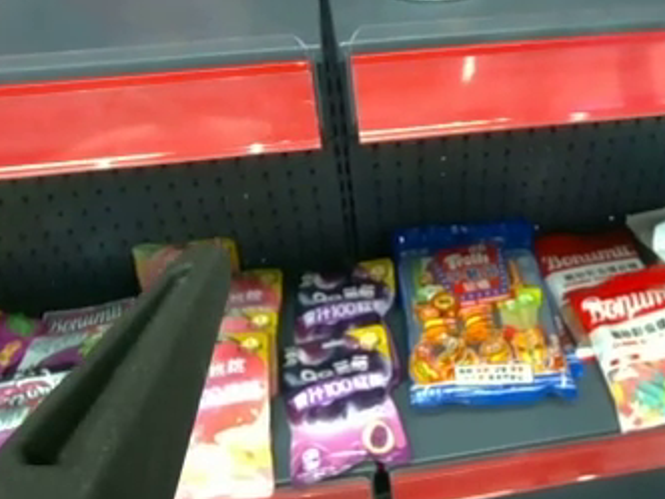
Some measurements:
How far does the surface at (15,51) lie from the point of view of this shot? 13.4 in
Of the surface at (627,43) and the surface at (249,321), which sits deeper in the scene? The surface at (249,321)
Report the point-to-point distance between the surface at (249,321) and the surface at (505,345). 10.5 in
